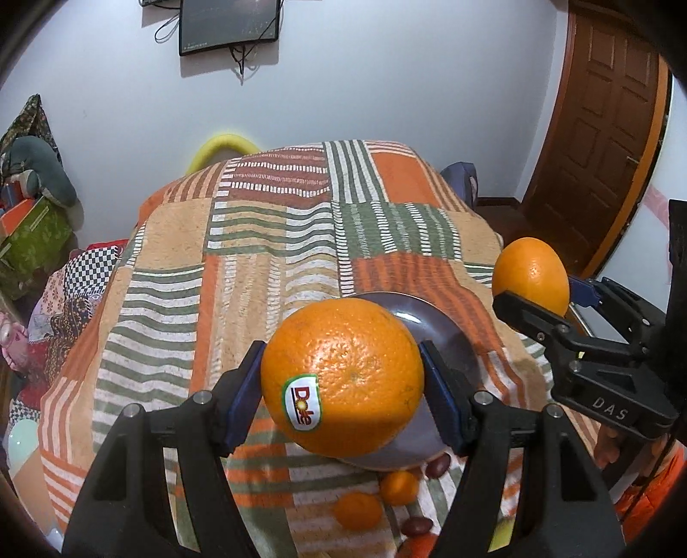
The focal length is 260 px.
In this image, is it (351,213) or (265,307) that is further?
(351,213)

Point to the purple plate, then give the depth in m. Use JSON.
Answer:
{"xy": [462, 344], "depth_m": 0.262}

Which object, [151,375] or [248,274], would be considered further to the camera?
[248,274]

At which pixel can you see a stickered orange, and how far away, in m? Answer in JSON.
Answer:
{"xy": [342, 377], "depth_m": 0.080}

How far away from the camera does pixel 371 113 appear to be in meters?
1.087

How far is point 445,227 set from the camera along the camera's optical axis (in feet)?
1.392

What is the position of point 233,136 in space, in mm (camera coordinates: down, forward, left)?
(-610, 954, 482)

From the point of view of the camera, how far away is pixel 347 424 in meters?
0.077

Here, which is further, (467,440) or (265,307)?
(265,307)

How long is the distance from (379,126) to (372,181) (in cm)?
87.7

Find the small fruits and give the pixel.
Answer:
(359, 510)

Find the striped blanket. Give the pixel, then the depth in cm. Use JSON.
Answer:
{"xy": [258, 258], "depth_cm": 34.2}

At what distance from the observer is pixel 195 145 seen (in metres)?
0.927

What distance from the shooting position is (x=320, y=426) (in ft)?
0.250

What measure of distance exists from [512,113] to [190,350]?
6.596ft

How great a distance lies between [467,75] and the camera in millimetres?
1010

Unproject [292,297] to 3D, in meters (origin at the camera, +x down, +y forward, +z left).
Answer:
(0.025, 0.310, 0.062)

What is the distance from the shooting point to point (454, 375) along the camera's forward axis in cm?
8.6

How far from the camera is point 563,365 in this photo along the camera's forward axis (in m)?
0.080

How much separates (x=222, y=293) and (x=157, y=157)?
1060 millimetres

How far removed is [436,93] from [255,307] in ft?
4.558
